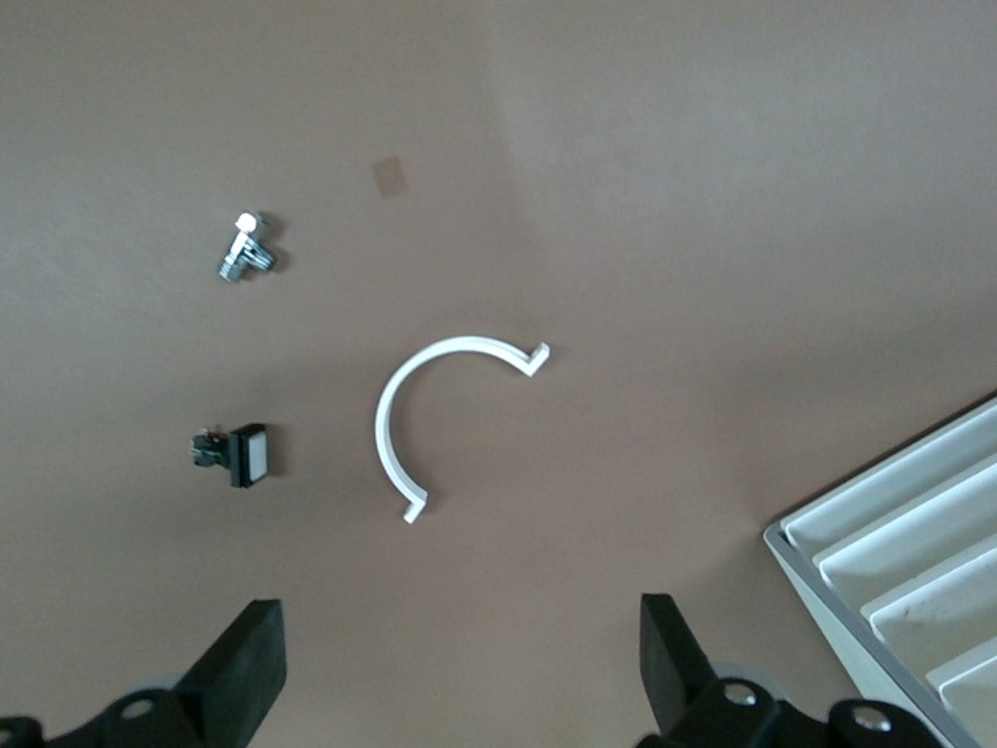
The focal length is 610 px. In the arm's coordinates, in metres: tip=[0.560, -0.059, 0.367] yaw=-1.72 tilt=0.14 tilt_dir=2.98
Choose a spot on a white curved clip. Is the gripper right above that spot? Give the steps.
White curved clip: at (469, 343)
Going straight down, the gripper lands at: (491, 354)
Gap right in the image ≈ -0.018 m
Gap up in the image ≈ 0.012 m
Image right, in the arm's axes = (cos(yaw), sin(yaw)) = (cos(-1.72), sin(-1.72)) = (-0.149, -0.989)
Image up, in the arm's axes = (-sin(yaw), cos(yaw)) = (0.989, -0.149)
Move = gap right × image right + gap up × image up = -0.018 × (-0.149, -0.989) + 0.012 × (0.989, -0.149) = (0.015, 0.016) m
Target = tip + move = (0.560, -0.059) + (0.015, 0.016) = (0.575, -0.043) m
Distance to move = √(0.015² + 0.016²) = 0.022 m
Lined up (within 0.02 m)? 0.022 ≥ 0.02, so no
